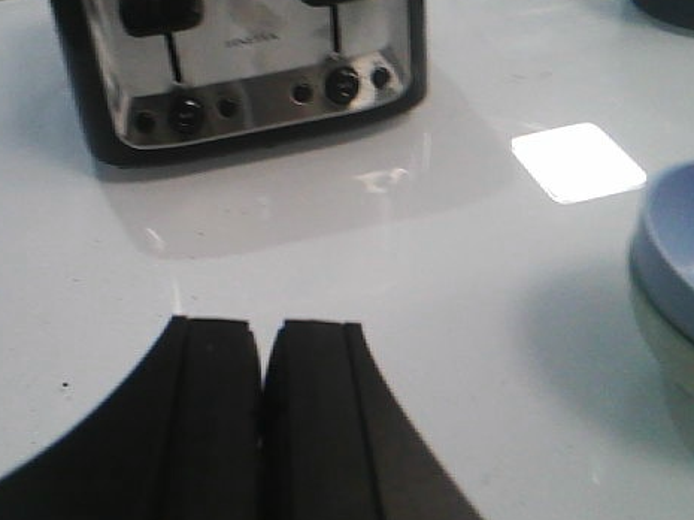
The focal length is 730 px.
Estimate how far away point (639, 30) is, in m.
0.645
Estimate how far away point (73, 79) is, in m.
0.509
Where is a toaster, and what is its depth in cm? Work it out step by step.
Position in the image: (230, 12)
Edge pixels: (55, 23), (423, 23)
Span in pixels = 423 - 55 = 368 px
Actual span: about 25.3 cm
Depth = focal length * actual span / span in pixels = 730 * 25.3 / 368 = 50.2 cm
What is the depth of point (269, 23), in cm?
50.2
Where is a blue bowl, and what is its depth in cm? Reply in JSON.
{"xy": [688, 239], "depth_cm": 37.2}
